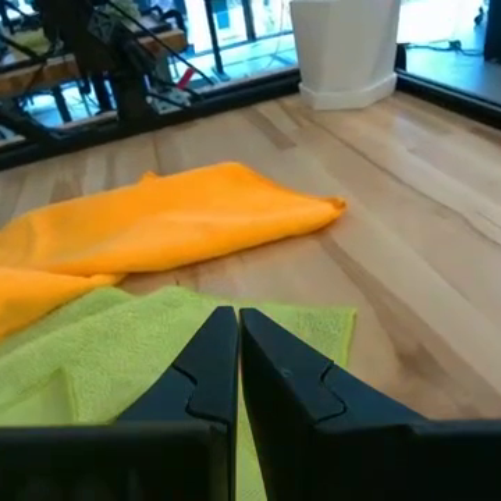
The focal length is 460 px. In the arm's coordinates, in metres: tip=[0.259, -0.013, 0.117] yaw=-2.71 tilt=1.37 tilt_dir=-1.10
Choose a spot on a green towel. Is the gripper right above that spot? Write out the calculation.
Green towel: pixel (81, 376)
Going straight down, the gripper lands: below the picture
Gap right in the picture ≈ -0.112 m
Gap up in the picture ≈ 0.113 m
Picture right, in the arm's axes = (cos(yaw), sin(yaw)) = (cos(-2.71), sin(-2.71)) = (-0.908, -0.418)
Picture up, in the arm's axes = (-sin(yaw), cos(yaw)) = (0.418, -0.908)
Move = gap right × picture right + gap up × picture up = -0.112 × (-0.908, -0.418) + 0.113 × (0.418, -0.908) = (0.149, -0.056) m
Target = tip + move = (0.259, -0.013) + (0.149, -0.056) = (0.408, -0.069) m
Length of the move = √(0.149² + (-0.056)²) = 0.159 m
Lined up (within 0.02 m)? 0.159 ≥ 0.02, so no
